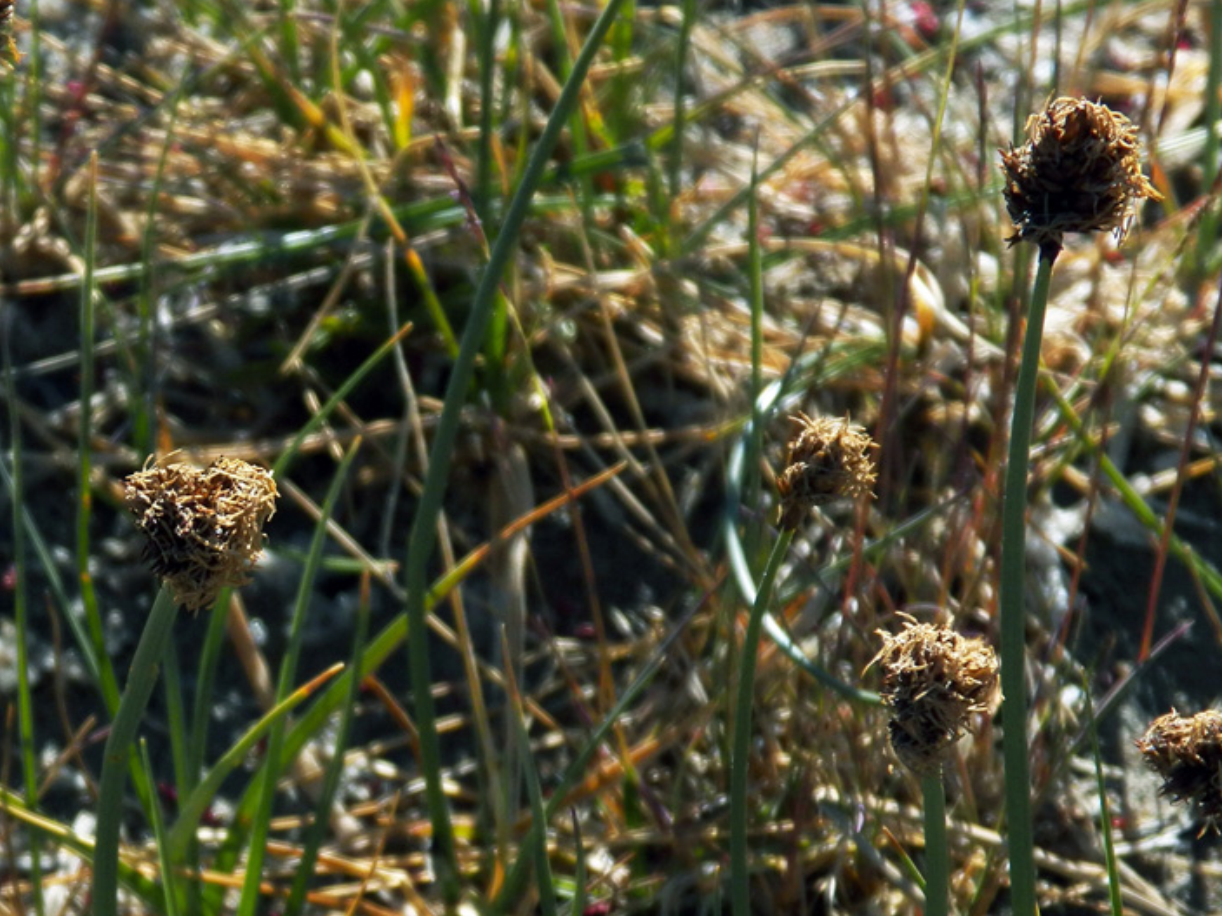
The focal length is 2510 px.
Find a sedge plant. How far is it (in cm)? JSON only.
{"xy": [1045, 205], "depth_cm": 21.8}
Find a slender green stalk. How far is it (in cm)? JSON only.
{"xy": [1016, 744], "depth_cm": 22.4}
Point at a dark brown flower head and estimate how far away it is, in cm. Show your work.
Pixel: (1075, 174)
Edges: (1012, 235), (1127, 119)
Span in pixels = √((1127 - 1012)² + (235 - 119)²) = 163 px
Actual span ≈ 1.4 cm
Depth = focal length · actual span / span in pixels = 2510 · 1.4 / 163 = 21.6 cm
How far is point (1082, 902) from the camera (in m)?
0.345
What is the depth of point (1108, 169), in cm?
21.5
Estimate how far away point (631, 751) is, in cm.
35.6
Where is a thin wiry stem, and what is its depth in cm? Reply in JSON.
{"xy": [445, 449], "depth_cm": 26.1}
